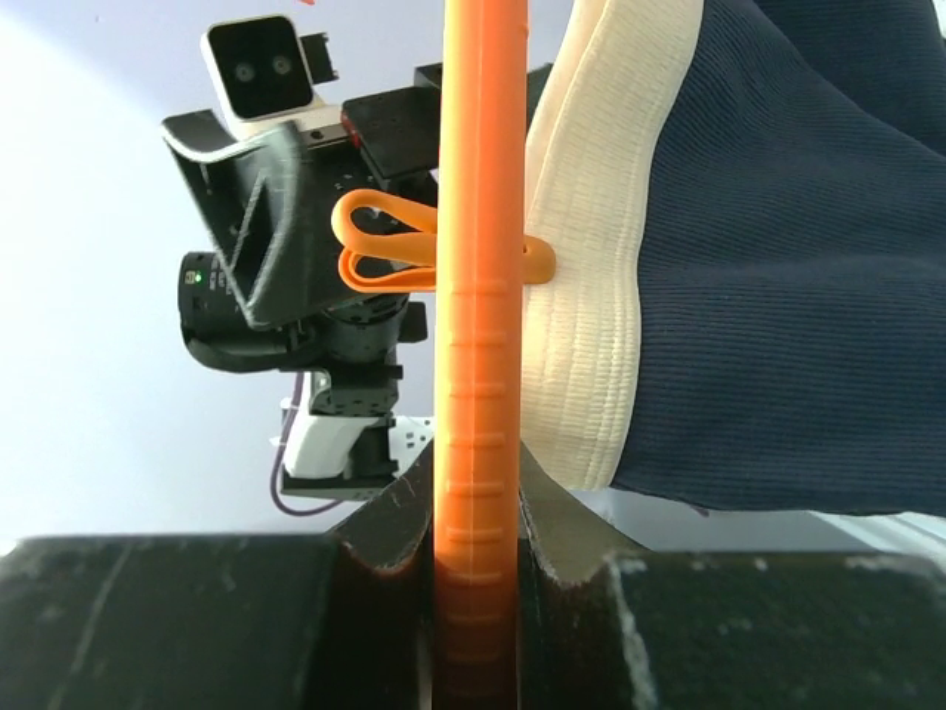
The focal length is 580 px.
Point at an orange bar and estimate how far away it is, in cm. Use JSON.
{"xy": [481, 225], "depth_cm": 7.0}
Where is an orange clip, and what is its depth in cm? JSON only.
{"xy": [408, 247], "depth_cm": 13.6}
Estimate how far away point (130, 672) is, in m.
0.030
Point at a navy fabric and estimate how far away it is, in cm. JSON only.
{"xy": [793, 383], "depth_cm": 16.7}
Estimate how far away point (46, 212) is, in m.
0.705
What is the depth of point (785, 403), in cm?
16.7
